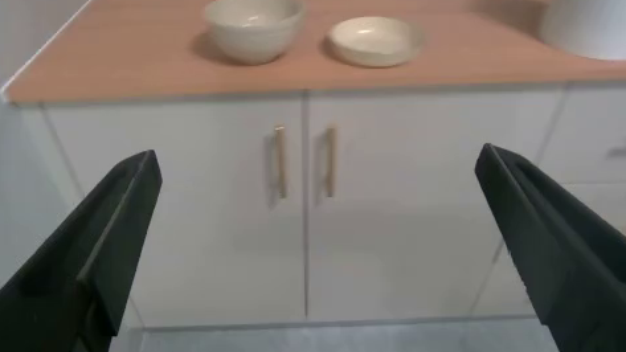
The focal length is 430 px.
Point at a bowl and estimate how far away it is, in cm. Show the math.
Position in the image: (268, 36)
Edges: (209, 28), (299, 28)
Apparent size = 299 − 209 = 90 px
Actual size ≈ 11.9 cm
Distance from the camera = focal length × actual size / apparent size = 430 × 11.9 / 90 = 56.9 cm
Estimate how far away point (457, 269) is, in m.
0.900
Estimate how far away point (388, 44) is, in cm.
64.9
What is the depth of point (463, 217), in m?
0.797
